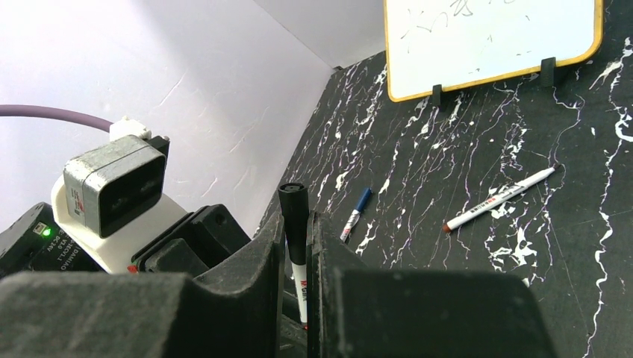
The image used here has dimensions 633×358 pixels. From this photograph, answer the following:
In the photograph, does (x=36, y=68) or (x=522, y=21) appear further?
(x=36, y=68)

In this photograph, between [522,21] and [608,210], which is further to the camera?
[522,21]

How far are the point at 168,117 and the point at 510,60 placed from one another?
0.662m

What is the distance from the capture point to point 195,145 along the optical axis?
2.487ft

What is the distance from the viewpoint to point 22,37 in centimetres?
59.3

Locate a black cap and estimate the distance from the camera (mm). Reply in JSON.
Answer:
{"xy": [292, 203], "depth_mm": 134}

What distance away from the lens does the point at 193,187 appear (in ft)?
2.487

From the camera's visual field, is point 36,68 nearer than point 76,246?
No

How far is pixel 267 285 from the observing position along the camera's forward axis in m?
0.072

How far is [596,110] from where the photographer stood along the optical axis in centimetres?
32.5

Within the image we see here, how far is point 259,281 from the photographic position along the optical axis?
69 mm

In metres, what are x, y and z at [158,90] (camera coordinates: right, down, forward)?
(-0.351, -0.204, 0.714)

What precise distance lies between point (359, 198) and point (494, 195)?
0.227 m

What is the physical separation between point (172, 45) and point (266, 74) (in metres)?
0.233

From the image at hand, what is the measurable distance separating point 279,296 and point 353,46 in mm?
829

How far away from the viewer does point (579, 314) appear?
258 millimetres

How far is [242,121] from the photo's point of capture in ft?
2.679

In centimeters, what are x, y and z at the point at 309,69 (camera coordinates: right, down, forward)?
(-2.1, -32.0, 91.9)

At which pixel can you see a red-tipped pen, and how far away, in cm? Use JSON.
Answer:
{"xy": [499, 198], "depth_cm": 35.2}
